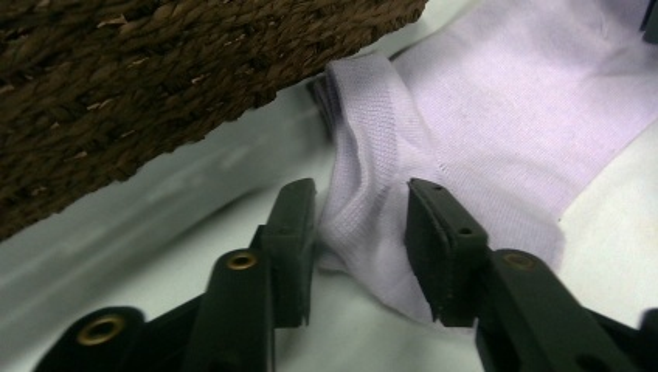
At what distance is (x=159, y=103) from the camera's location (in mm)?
93

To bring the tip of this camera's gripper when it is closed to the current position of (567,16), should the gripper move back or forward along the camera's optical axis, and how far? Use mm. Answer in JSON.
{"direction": "forward", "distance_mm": 22}

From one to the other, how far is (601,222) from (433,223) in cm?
8.8

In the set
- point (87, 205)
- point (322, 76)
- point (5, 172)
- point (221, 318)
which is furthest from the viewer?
point (322, 76)

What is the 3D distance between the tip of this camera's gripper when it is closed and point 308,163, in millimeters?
24

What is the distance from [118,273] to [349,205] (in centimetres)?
7.2

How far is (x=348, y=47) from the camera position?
126 millimetres

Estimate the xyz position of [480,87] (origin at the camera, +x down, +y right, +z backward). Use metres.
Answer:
(-0.037, 0.056, -0.125)

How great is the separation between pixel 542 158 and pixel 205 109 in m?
0.113

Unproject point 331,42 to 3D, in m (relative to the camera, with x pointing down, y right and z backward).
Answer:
(-0.050, 0.001, -0.116)

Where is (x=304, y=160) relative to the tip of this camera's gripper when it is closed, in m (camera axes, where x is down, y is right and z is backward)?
(-0.017, -0.018, -0.005)

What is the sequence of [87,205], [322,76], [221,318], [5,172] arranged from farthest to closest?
[322,76], [87,205], [5,172], [221,318]

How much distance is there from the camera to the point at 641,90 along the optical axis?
0.430 ft

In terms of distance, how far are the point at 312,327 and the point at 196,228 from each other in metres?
0.047

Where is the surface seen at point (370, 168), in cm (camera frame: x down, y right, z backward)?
(-0.5, 1.2, -9.6)

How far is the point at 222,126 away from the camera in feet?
0.394

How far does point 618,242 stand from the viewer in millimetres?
119

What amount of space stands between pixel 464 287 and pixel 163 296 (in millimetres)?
83

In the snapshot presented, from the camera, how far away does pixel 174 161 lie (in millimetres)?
113

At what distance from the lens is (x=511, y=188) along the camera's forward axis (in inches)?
4.18

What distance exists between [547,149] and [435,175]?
4.6cm

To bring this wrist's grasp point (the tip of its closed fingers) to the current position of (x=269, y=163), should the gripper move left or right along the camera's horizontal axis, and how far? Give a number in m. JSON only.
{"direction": "left", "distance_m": 0.031}

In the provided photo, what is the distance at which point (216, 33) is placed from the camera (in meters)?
0.090

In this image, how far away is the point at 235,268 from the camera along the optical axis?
64 millimetres

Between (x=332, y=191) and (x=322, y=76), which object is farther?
(x=322, y=76)

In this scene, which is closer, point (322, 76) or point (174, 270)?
point (174, 270)

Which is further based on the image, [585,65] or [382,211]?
[585,65]
